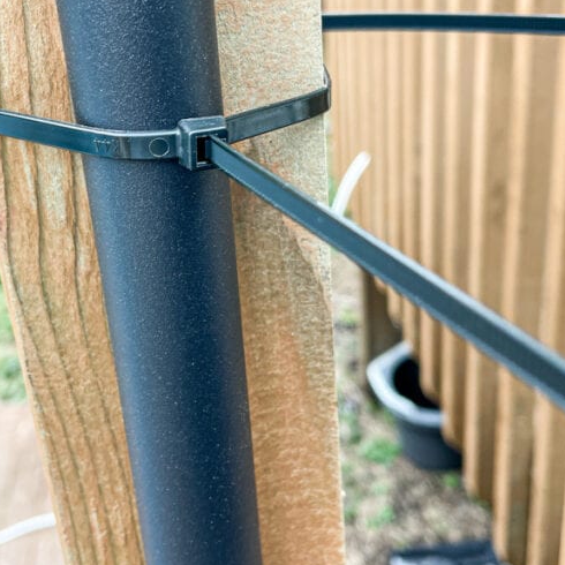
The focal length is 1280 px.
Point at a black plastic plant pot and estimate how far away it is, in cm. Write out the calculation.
Position in the image: (412, 409)
Opposite edges: (382, 352), (443, 471)
Apparent size = sqrt((443 - 382)**2 + (471 - 352)**2) = 134 px
Actual size ~ 30.9 cm
Distance from the camera = focal length * actual size / apparent size = 1280 * 30.9 / 134 = 295.2 cm
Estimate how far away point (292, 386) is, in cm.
132.2
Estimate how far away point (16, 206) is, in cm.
126.5
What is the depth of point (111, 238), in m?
1.244
